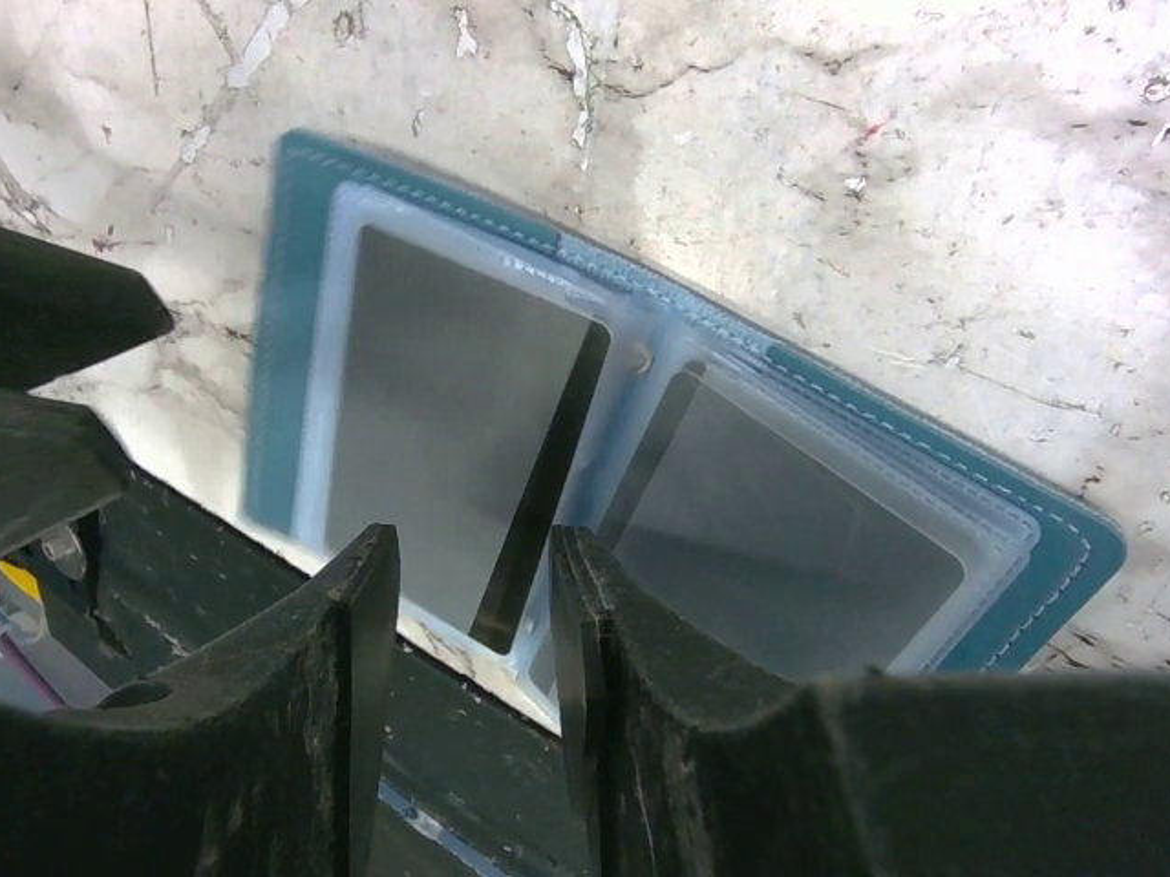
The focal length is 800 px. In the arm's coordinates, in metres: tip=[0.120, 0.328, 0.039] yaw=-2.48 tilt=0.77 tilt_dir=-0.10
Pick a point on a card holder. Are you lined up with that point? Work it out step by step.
Card holder: pixel (509, 388)
Going straight down, the gripper lands at: (548, 493)
Error right in the image ≈ -0.009 m
Error up in the image ≈ 0.022 m
Image right, in the arm's axes = (cos(yaw), sin(yaw)) = (cos(-2.48), sin(-2.48)) = (-0.789, -0.614)
Image up, in the arm's axes = (-sin(yaw), cos(yaw)) = (0.614, -0.789)
Move = error right × image right + error up × image up = -0.009 × (-0.789, -0.614) + 0.022 × (0.614, -0.789) = (0.021, -0.012) m
New position = tip + move = (0.120, 0.328) + (0.021, -0.012) = (0.141, 0.316) m
Distance to move = √(0.021² + (-0.012)²) = 0.024 m
Lined up (within 0.02 m)? 0.024 ≥ 0.02, so no
